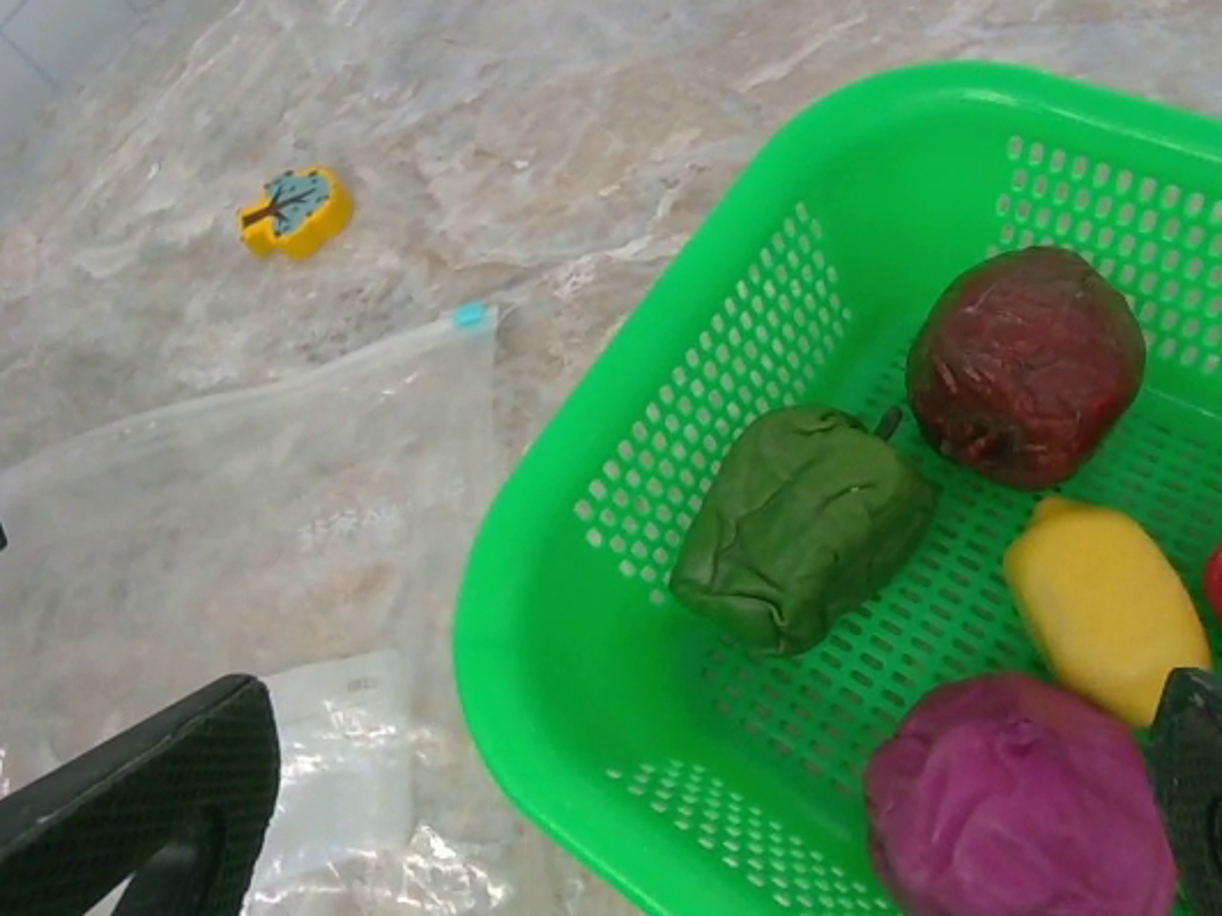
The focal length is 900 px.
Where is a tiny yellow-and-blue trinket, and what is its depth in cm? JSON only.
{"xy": [302, 208], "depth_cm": 45.2}
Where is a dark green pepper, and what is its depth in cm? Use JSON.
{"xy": [813, 512], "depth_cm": 26.7}
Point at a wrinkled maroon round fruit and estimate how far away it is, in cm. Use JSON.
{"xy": [1029, 355], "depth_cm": 26.9}
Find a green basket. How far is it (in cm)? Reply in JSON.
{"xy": [696, 765], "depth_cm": 28.5}
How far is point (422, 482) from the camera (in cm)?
37.7
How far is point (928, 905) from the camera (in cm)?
21.6
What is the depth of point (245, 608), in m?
0.36
